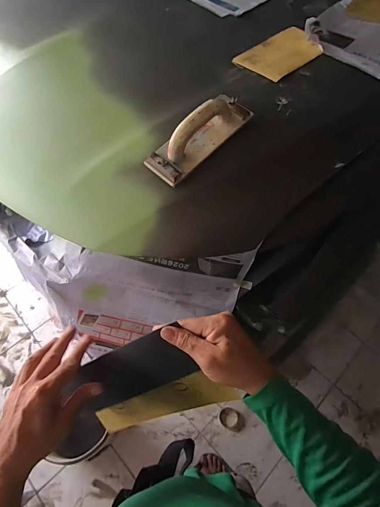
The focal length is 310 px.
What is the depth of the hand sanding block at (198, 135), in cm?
57.3
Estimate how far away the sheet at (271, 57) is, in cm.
73.7
